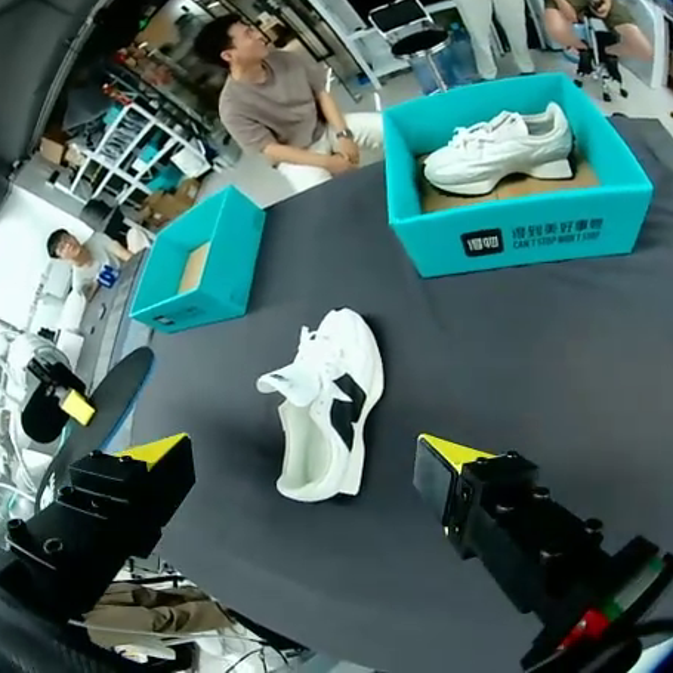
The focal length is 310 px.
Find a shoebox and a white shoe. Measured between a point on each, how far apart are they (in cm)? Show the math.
Shoebox: at (212, 252), depth ≈ 62.5 cm
White shoe: at (333, 383), depth ≈ 40.8 cm
Difference in the image plane ≈ 33.2 cm
Depth difference = 62.5 − 40.8 = 21.7 cm
Straight-line distance = √(difference in the image plane² + depth difference²) = √(33.2² + 21.7²) = 39.7 cm
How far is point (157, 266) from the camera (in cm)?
88.8
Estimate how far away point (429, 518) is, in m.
0.332
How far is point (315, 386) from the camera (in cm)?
39.2
